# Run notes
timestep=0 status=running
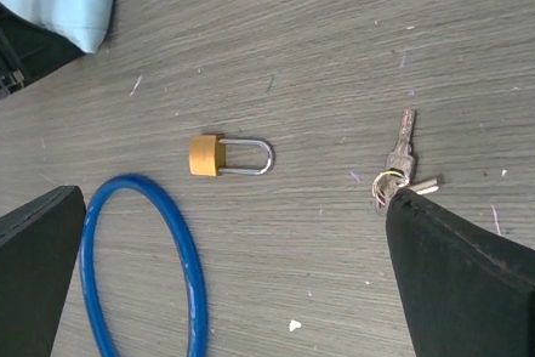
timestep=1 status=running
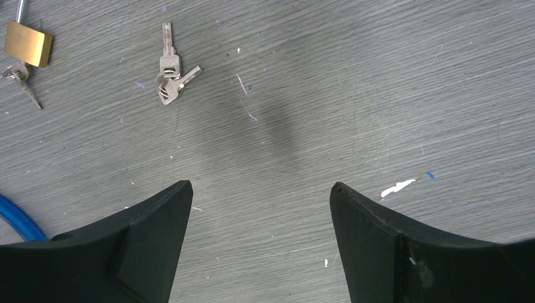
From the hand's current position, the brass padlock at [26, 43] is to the left.
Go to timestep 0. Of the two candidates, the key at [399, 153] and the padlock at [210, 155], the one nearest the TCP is the key.
